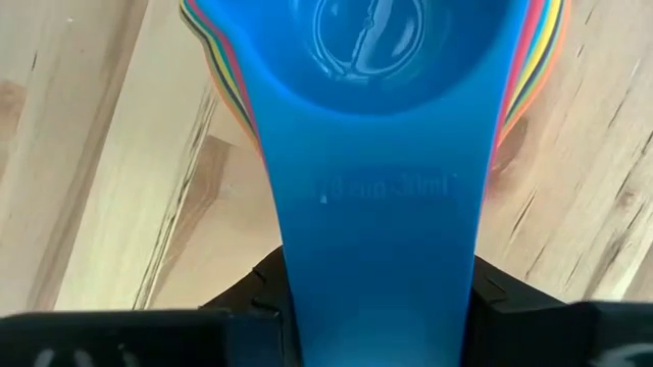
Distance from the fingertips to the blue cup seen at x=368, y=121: 6.0 cm.
